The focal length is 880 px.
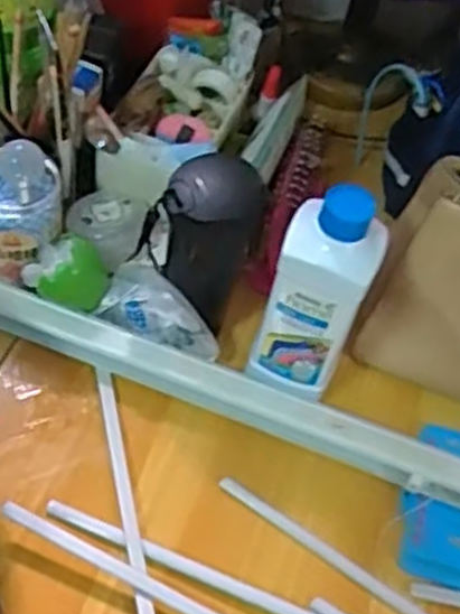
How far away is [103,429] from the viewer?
786 millimetres

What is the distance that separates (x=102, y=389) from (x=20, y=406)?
0.074 m

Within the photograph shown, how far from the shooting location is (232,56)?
928mm

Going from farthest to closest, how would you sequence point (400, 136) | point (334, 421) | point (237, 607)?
point (400, 136) → point (334, 421) → point (237, 607)

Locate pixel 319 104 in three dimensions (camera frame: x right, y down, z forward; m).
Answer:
(0.111, -0.252, 1.092)

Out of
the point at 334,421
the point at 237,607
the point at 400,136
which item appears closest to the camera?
the point at 237,607

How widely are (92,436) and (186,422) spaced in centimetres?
8.7

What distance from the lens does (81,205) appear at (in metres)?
0.869

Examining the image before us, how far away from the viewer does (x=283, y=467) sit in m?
0.791

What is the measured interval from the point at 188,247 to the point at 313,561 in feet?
0.944

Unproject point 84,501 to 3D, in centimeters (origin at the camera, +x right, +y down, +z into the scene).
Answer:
(-12.4, 16.5, 75.6)

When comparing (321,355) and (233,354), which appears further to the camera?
(233,354)

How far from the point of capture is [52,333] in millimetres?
803

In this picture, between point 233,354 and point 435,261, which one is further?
point 233,354

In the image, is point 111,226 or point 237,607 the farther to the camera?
point 111,226

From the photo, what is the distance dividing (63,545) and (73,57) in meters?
0.444

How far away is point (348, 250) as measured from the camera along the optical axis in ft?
2.313

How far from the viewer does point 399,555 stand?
75.9 cm

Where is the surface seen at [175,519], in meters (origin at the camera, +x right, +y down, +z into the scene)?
(-0.047, 0.179, 0.752)

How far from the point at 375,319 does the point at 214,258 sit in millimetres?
167

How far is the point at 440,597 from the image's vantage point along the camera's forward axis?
2.454ft

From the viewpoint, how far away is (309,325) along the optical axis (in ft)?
2.462

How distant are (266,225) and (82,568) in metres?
0.386
